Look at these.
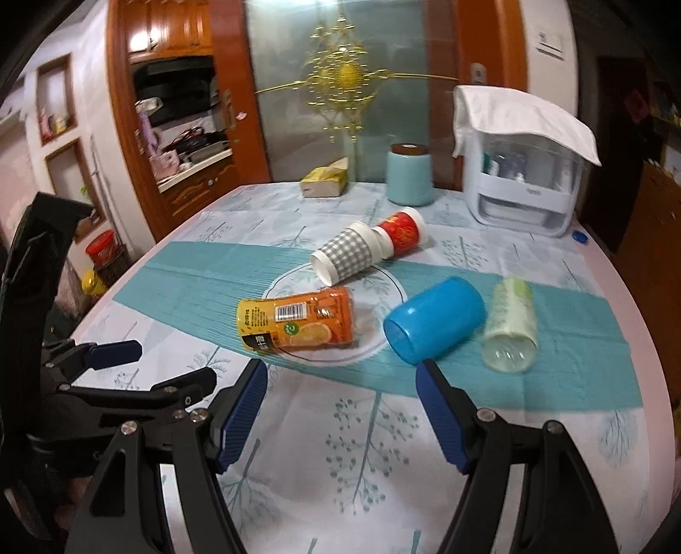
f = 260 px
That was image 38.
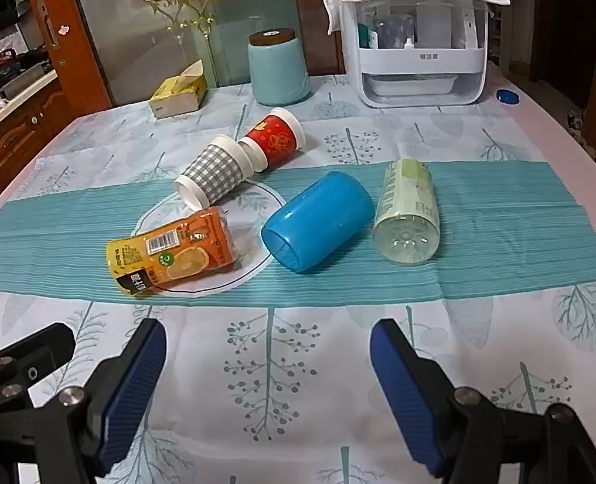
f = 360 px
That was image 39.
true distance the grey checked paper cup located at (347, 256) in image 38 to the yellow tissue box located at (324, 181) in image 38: 0.357 metres
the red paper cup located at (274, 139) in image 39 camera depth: 0.475 metres
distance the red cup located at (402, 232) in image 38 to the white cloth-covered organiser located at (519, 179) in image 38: 0.288 metres
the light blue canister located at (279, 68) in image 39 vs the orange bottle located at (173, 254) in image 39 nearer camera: The orange bottle
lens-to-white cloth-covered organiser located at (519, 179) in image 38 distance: 0.390 metres
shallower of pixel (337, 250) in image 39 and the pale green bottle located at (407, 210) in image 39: The pale green bottle located at (407, 210) in image 39
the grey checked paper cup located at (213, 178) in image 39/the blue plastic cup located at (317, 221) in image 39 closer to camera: The blue plastic cup
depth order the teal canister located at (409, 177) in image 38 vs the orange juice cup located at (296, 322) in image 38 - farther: The teal canister
